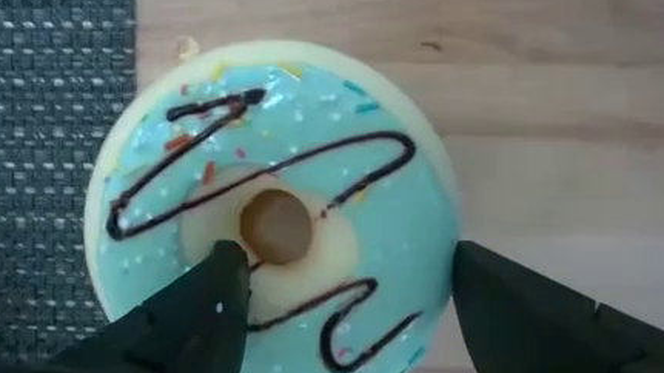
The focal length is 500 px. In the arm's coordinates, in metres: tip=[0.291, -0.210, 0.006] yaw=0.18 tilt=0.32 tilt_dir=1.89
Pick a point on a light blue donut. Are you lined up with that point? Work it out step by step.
Light blue donut: pixel (270, 227)
Going straight down, the gripper lands at: (352, 259)
Gap right in the picture: about -0.017 m
Gap up in the picture: about 0.007 m
Picture right, in the arm's axes = (cos(yaw), sin(yaw)) = (cos(0.18), sin(0.18)) = (0.984, 0.179)
Picture up, in the arm's axes = (-sin(yaw), cos(yaw)) = (-0.179, 0.984)
Move = gap right * picture right + gap up * picture up = -0.017 * (0.984, 0.179) + 0.007 * (-0.179, 0.984) = (-0.018, 0.004) m
New position = tip + move = (0.291, -0.210) + (-0.018, 0.004) = (0.273, -0.206) m
Length of the move = sqrt((-0.018)^2 + 0.004^2) = 0.018 m
Lined up (within 0.02 m)? 0.018 < 0.02, so yes
